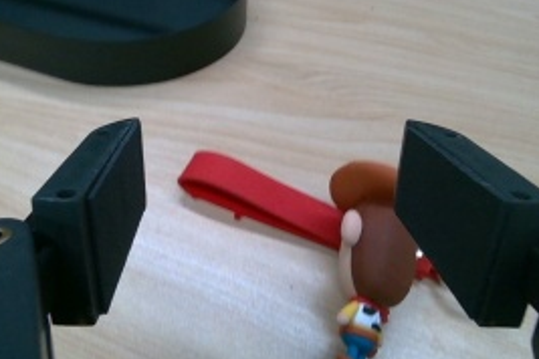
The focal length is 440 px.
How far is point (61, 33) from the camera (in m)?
0.273
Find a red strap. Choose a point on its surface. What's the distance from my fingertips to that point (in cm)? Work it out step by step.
Where the fingertips would meet: pixel (270, 160), depth ≈ 11.2 cm
Red strap: pixel (219, 180), depth ≈ 17.5 cm
Ahead = object depth − fingertip depth = 17.5 − 11.2 = 6.3 cm
Right of the fingertips ≈ -1.5 cm
Down from the fingertips ≈ 1.2 cm
Total distance = √(ahead² + right² + down²) = √(6.3² + (-1.5)² + 1.2²) = 6.6 cm
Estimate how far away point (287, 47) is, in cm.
27.3
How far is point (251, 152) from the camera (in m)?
0.208
